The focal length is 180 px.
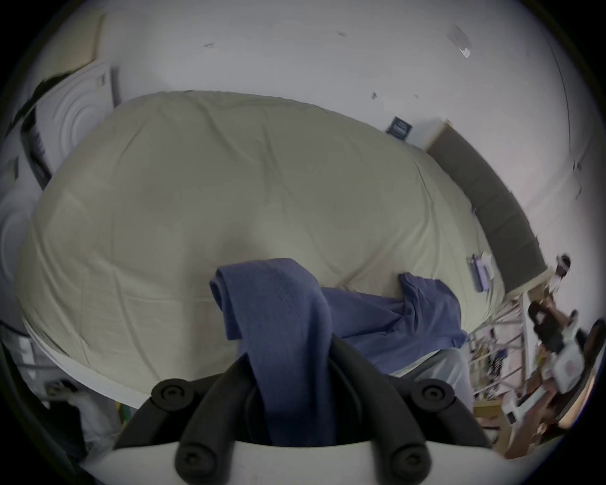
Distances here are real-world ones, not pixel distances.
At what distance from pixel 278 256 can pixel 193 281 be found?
138mm

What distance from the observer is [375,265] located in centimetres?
33.6

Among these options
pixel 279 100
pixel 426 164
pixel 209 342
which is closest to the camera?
pixel 209 342

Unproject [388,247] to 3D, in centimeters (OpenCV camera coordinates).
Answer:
(19.0, 1.0, 37.3)

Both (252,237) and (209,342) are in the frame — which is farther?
(252,237)

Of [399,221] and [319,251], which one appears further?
[399,221]

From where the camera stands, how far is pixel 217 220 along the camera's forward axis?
0.918ft

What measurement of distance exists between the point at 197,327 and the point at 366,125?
3.564 ft

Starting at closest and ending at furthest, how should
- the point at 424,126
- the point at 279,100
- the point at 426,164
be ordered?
the point at 279,100 → the point at 426,164 → the point at 424,126

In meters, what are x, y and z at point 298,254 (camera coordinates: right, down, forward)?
(-0.007, 0.019, 0.298)

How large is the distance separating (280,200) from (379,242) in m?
0.229

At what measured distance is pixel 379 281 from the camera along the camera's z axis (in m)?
0.322

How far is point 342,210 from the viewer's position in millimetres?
382

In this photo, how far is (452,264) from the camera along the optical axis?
17.66 inches

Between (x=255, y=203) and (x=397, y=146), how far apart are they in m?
0.874

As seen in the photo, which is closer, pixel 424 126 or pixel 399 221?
pixel 399 221

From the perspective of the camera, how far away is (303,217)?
1.106 ft

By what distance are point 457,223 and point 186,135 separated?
1.039 metres

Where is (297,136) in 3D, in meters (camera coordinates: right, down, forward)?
(-0.017, -0.324, 0.485)

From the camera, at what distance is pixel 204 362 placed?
0.179 meters

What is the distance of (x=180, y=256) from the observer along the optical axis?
9.13 inches

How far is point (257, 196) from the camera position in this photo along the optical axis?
1.074 ft

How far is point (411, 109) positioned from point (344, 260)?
4.122 ft
